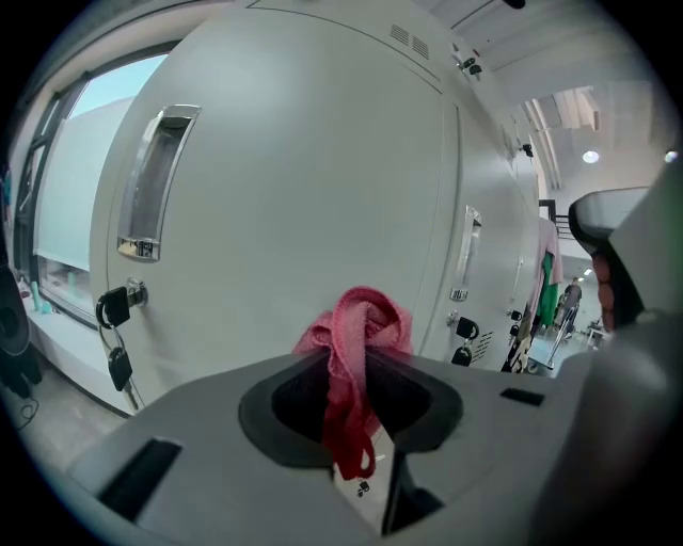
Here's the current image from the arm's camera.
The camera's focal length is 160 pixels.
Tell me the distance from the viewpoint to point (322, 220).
Point (322, 220) sits about 10.1 cm away.
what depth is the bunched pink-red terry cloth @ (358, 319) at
The camera is 9.7 cm from the bunched pink-red terry cloth @ (358, 319).
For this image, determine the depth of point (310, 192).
9.5 cm from the camera.
